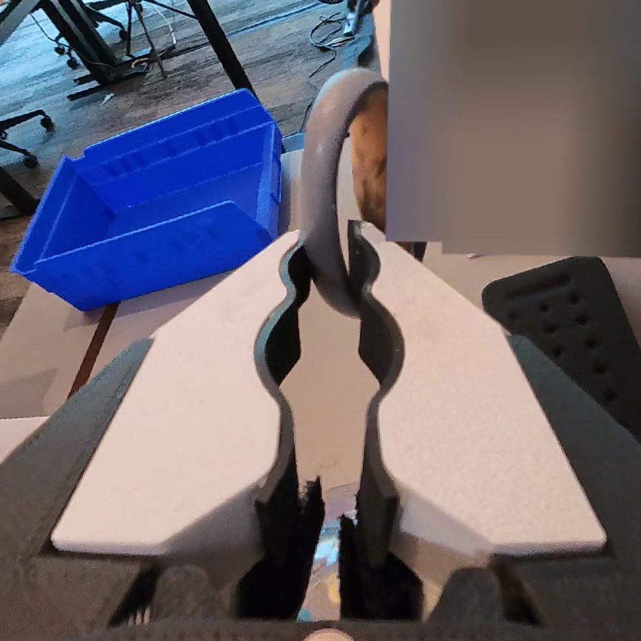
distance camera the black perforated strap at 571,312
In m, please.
Somewhere near 0.428 metres.

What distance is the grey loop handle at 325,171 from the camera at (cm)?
Somewhere near 11.0 centimetres.

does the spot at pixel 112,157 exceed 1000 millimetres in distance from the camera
no

